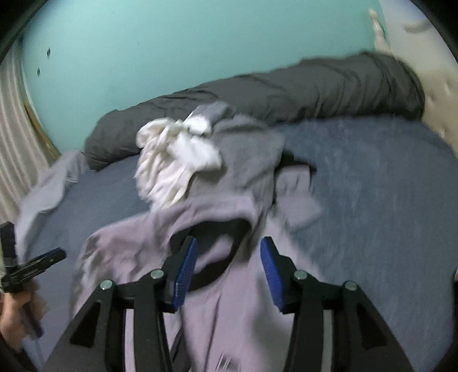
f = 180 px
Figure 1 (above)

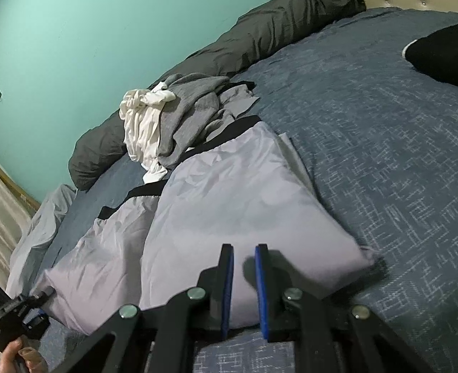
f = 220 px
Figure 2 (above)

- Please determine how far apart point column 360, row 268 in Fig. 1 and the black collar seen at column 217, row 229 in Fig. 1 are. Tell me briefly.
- Close to 24.7 cm.
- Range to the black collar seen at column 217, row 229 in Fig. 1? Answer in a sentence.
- I'd estimate 25.3 cm.
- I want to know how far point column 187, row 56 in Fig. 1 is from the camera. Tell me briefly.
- 67.4 cm, roughly.
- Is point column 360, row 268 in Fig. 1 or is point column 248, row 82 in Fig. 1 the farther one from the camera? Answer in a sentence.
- Point column 248, row 82 in Fig. 1 is the farther one.
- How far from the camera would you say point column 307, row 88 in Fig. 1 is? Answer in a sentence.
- It's roughly 50.1 cm from the lens.
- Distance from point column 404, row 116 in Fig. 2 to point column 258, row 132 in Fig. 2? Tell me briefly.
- Around 20.9 cm.
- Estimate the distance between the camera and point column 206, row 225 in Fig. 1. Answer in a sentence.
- It's roughly 25.9 cm from the lens.
